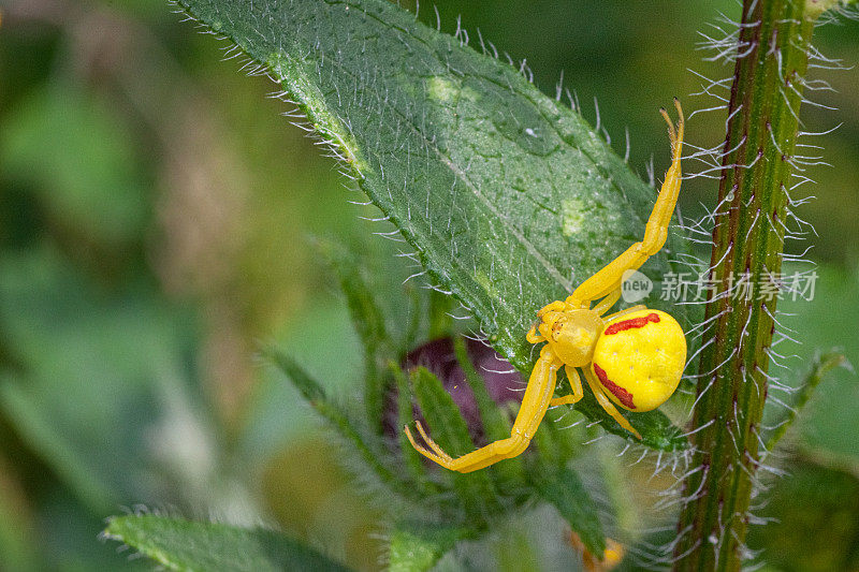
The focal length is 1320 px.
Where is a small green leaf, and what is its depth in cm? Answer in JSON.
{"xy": [364, 327], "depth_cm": 7.3}
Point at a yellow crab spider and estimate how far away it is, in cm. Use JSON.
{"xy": [598, 342], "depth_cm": 7.2}
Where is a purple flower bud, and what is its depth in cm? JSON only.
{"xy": [456, 381], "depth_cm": 7.5}
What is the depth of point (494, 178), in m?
0.065
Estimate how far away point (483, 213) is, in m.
0.064
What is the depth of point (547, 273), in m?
0.066
